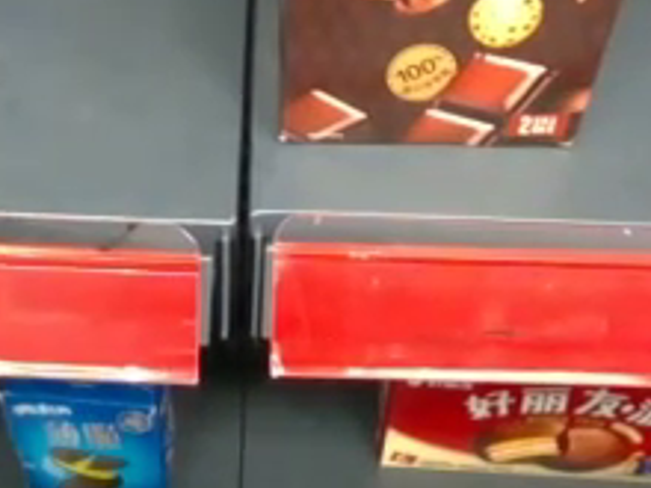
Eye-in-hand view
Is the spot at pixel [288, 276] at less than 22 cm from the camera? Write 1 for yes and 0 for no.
0
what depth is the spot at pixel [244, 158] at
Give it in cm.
31.2 cm
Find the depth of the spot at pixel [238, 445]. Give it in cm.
68.7 cm
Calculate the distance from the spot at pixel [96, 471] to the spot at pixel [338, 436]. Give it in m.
0.196 m
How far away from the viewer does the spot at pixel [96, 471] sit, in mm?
572 mm
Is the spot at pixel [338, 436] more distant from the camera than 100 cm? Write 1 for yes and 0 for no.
0
